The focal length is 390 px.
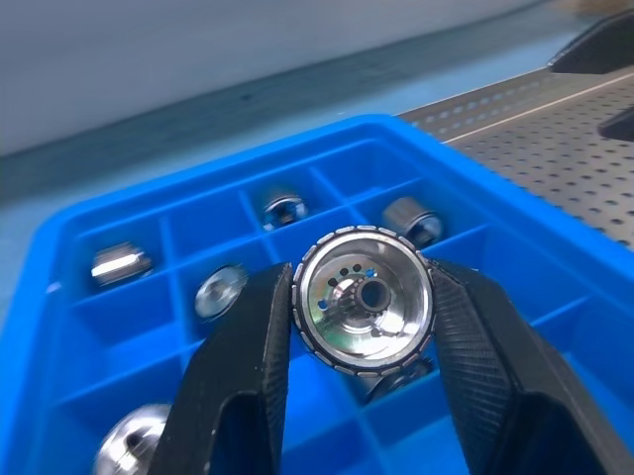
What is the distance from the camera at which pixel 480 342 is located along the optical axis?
70 mm

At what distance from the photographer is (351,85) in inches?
19.75

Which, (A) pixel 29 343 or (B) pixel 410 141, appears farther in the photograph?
(B) pixel 410 141

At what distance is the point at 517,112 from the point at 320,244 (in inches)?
13.74

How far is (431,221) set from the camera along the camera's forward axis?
0.710 feet

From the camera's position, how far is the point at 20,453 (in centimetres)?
12.0

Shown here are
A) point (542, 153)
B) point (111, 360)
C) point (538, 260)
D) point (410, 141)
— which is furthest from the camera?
point (542, 153)

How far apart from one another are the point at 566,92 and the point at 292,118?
11.21 inches

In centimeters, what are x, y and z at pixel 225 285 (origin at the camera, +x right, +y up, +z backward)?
(-4.8, -2.4, -20.2)

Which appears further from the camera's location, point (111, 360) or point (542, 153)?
point (542, 153)

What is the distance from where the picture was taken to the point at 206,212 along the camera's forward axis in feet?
0.82

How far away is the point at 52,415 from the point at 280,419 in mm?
114

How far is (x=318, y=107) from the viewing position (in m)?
0.46

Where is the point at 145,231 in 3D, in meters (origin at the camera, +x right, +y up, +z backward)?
(-0.108, 0.005, -0.241)

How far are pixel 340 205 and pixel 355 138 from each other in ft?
0.20

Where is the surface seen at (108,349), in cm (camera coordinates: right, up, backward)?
(-10.8, -5.7, -19.8)

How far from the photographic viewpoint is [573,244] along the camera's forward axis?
0.15 meters

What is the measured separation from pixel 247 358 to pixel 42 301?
0.500ft

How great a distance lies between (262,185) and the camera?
259 mm

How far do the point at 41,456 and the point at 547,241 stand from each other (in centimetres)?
20.5

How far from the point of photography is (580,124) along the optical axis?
1.145 ft

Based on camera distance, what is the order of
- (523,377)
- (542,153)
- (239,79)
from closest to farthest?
(523,377)
(542,153)
(239,79)

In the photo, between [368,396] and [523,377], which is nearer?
[523,377]
